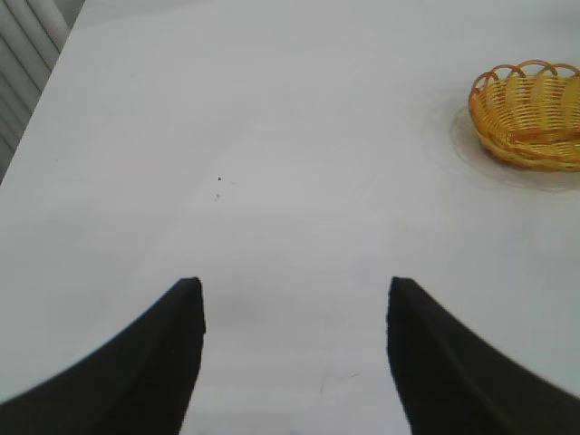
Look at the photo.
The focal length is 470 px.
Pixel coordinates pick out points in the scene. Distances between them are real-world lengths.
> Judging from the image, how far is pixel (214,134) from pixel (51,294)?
approx 192 mm
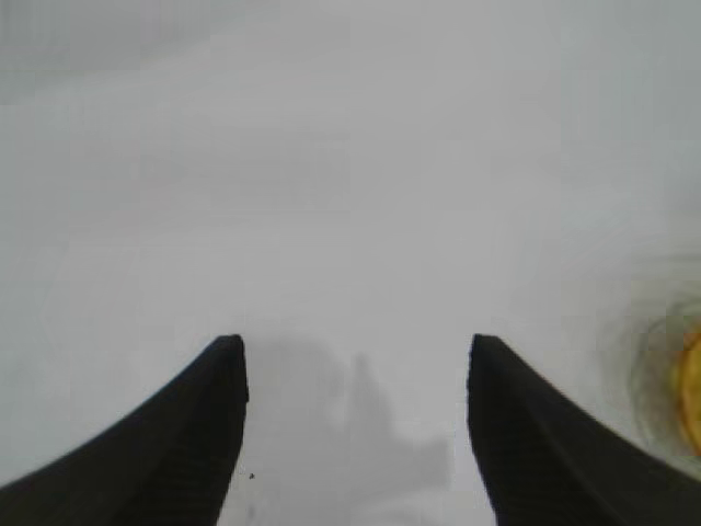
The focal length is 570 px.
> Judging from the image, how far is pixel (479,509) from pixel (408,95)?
approx 258 mm
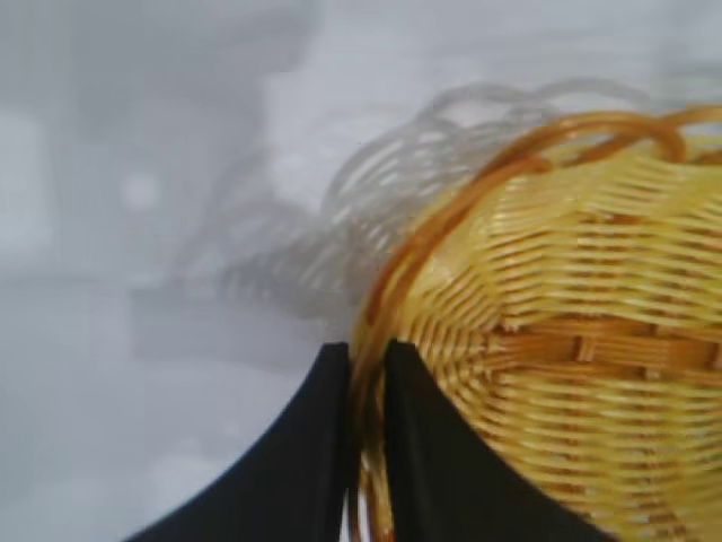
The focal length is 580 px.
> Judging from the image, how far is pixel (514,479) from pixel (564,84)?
approx 103 mm
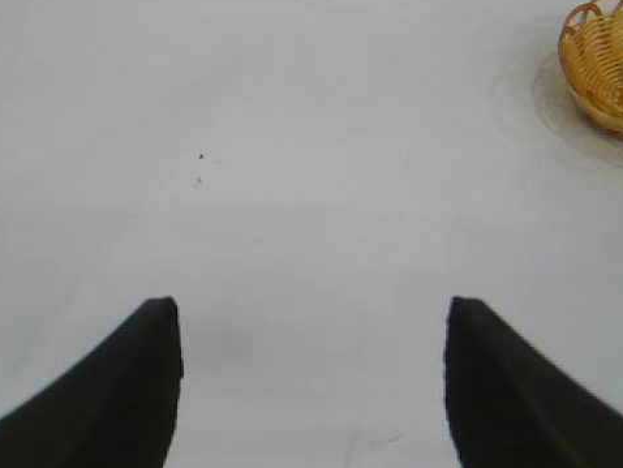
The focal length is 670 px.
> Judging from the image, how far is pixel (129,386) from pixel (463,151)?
approx 347 mm
